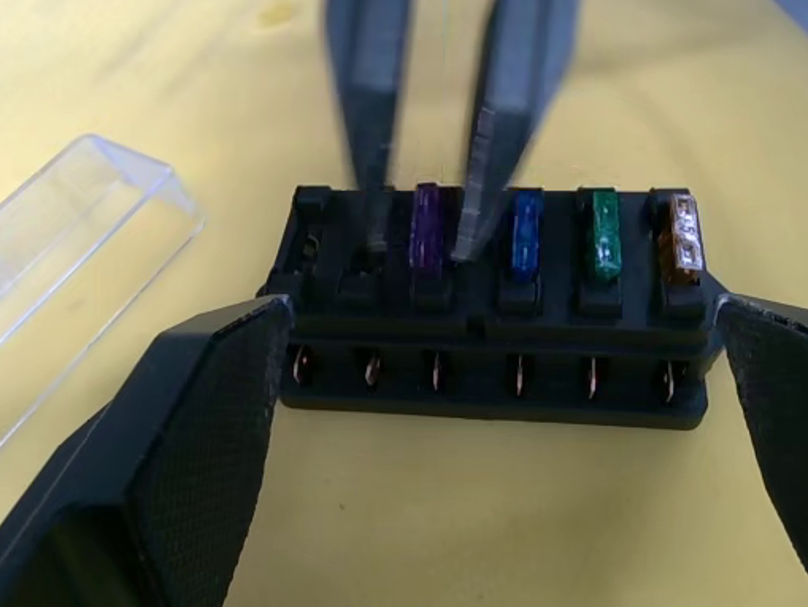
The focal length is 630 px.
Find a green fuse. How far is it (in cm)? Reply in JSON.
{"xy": [607, 251], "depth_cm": 12.8}
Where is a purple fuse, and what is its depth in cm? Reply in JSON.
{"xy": [427, 212], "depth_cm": 13.5}
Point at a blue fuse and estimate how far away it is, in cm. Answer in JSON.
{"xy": [529, 199], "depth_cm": 13.6}
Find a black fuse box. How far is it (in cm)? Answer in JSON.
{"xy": [561, 347], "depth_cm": 12.9}
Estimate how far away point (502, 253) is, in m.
0.135
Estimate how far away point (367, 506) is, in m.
0.137
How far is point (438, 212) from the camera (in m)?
0.136
